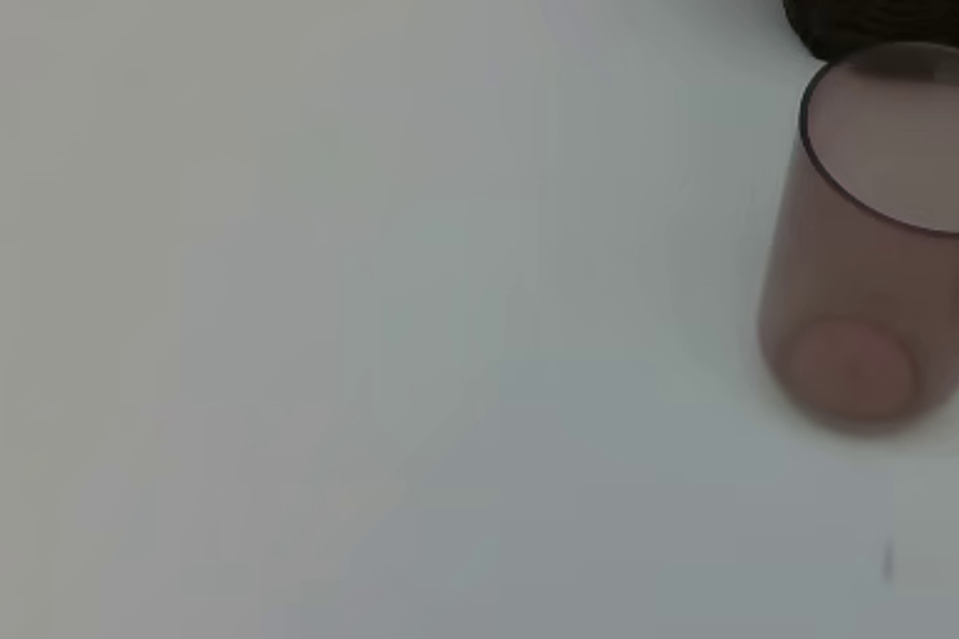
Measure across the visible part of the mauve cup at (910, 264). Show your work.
Actual span ≈ 10.6 cm
Edge pixels: (877, 428), (953, 51)
Span in the image = sqrt((953 - 877)^2 + (428 - 51)^2) = 385 px
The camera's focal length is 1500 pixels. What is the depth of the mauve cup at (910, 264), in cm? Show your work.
Depth = focal length * actual span / span in the image = 1500 * 10.6 / 385 = 41.3 cm
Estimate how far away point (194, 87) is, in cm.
48.7
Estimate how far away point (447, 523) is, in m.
0.40
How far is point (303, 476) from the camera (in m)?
0.41
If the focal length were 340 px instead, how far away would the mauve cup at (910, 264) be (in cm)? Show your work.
Depth = focal length * actual span / span in the image = 340 * 10.6 / 385 = 9.4 cm
